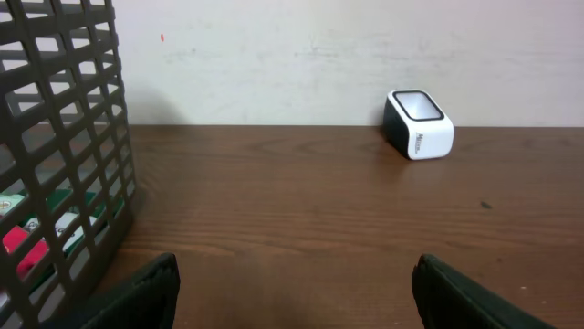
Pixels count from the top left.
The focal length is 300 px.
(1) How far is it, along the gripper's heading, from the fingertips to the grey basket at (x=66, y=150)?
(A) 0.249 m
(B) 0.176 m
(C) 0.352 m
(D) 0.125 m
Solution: (D) 0.125 m
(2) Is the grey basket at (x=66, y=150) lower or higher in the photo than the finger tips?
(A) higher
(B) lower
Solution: (A) higher
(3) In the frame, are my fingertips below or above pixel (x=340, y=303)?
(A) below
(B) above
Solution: (B) above
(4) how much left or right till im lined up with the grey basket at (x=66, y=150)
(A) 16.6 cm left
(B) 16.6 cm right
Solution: (A) 16.6 cm left
